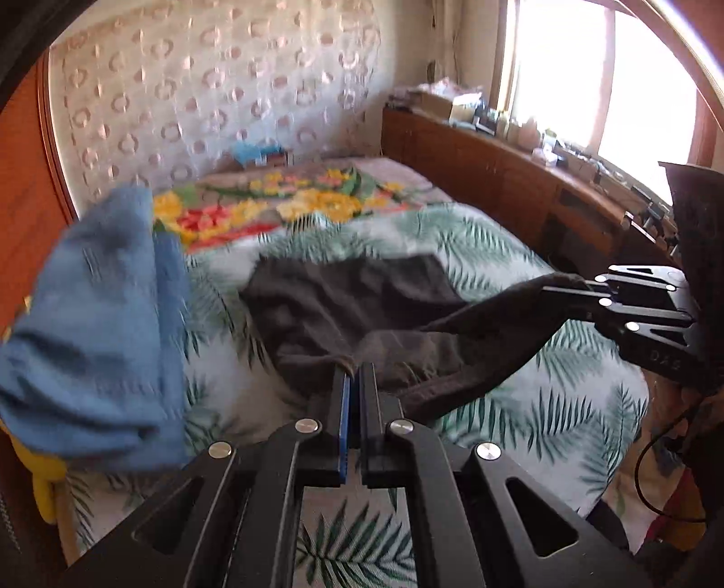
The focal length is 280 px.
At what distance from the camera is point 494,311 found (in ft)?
0.521

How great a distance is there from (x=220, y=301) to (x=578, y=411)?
37.7 cm

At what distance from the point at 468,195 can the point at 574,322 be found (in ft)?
4.544

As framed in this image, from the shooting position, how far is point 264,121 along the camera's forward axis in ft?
4.947

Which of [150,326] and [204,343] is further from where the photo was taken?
[204,343]

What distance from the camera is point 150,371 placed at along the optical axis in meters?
0.154

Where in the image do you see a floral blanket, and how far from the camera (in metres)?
(280,203), 0.972 metres

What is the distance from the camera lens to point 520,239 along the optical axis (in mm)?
1234

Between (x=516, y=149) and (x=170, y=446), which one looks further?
(x=516, y=149)

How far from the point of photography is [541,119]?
3.591 feet

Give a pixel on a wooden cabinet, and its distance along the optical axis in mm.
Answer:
[497, 176], 1223 mm

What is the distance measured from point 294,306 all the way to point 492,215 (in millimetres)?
1433

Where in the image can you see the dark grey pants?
(362,308)

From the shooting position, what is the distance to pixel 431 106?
1.430 m

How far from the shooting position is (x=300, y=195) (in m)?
1.019

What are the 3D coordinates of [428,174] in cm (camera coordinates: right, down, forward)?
(47.6, -86.1, 165.0)

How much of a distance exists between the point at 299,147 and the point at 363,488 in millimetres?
2037

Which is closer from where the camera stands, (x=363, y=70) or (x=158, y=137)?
(x=158, y=137)

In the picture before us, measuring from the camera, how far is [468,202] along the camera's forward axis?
4.754ft

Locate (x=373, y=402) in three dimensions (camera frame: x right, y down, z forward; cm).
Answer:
(0.6, 3.2, 9.0)
